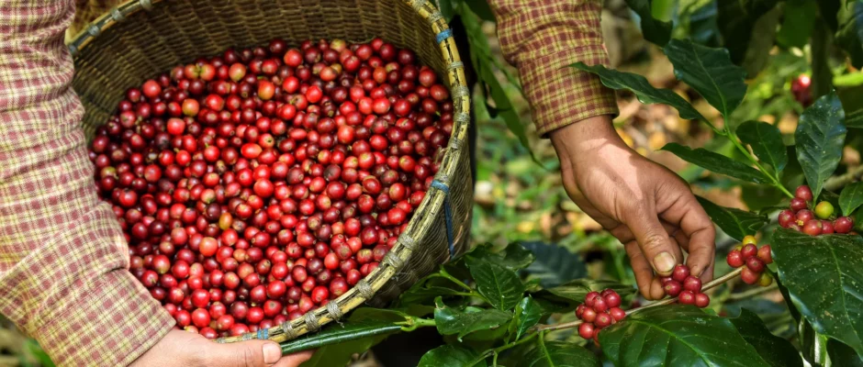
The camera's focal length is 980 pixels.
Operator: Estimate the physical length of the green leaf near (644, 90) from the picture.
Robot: 142 mm.
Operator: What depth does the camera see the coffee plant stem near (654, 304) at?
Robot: 858 mm.
